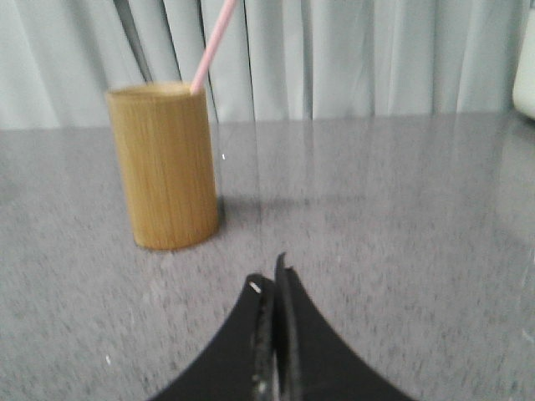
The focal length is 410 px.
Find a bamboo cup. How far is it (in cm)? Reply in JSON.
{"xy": [159, 120], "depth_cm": 31.9}
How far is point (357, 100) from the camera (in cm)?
74.4
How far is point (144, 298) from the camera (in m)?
0.304
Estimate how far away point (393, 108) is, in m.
0.737
